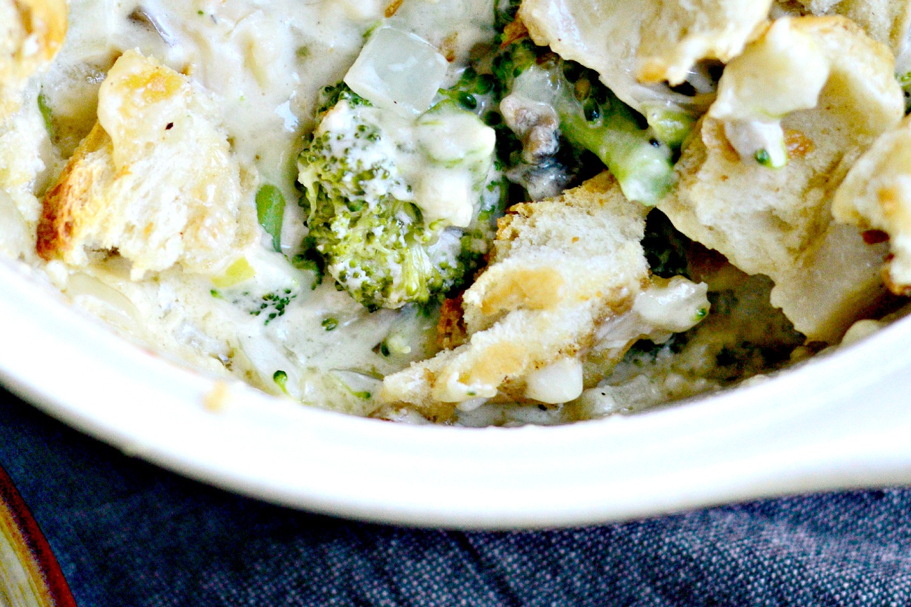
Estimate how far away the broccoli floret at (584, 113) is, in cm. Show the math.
Opposite edges: (495, 71), (673, 165)
Physical span: about 3.2 cm
Apparent span = sqrt((673 - 495)^2 + (165 - 71)^2) = 201 px
Focal length: about 2880 px
Distance from the camera = focal length * physical span / apparent span = 2880 * 3.2 / 201 = 45.9 cm
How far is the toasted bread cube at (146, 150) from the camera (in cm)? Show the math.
Opposite edges: (135, 50), (135, 278)
Physical span: about 3.6 cm
Apparent span = 278 - 50 = 228 px
Distance from the camera = focal length * physical span / apparent span = 2880 * 3.6 / 228 = 45.5 cm
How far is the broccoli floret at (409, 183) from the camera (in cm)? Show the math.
Opposite edges: (368, 100), (368, 307)
Physical span: about 3.3 cm
Apparent span = 307 - 100 = 207 px
Distance from the camera = focal length * physical span / apparent span = 2880 * 3.3 / 207 = 45.9 cm
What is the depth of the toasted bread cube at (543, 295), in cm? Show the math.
Opposite edges: (380, 396), (642, 234)
Physical span: about 4.9 cm
Apparent span = sqrt((642 - 380)^2 + (396 - 234)^2) = 308 px
Distance from the camera = focal length * physical span / apparent span = 2880 * 4.9 / 308 = 45.8 cm
